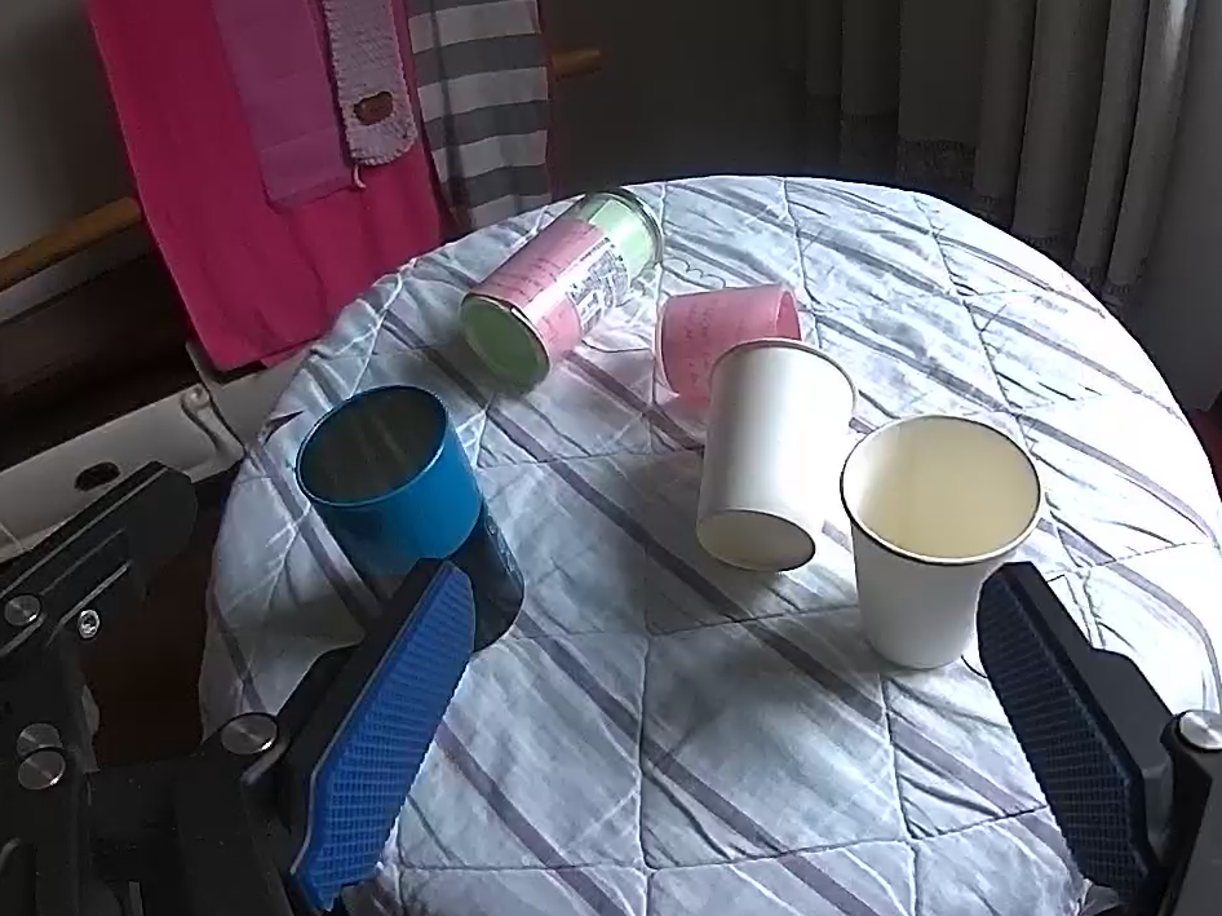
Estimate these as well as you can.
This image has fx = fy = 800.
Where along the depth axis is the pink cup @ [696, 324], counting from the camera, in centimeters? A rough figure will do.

41 cm.

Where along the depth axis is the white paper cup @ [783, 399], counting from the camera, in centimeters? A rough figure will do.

35 cm.

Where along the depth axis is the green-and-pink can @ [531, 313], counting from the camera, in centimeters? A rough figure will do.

43 cm.

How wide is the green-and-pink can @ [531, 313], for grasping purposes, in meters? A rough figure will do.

0.06 m.

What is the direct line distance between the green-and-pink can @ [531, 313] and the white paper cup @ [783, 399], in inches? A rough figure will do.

6 in.

